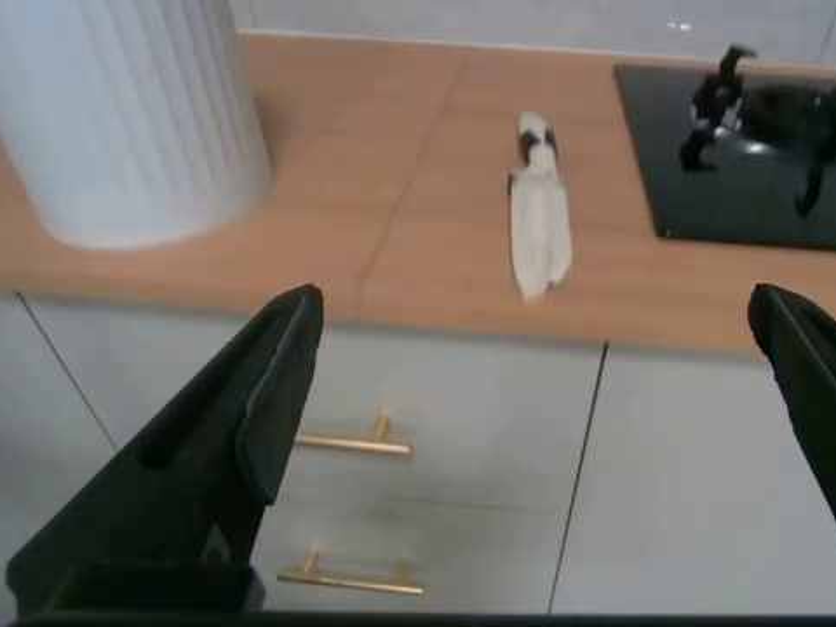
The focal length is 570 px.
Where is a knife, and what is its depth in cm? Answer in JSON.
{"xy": [539, 215], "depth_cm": 40.9}
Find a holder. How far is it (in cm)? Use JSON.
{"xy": [114, 110], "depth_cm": 32.2}
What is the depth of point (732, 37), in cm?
79.0
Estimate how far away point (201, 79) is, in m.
0.353
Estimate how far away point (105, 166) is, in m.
0.338
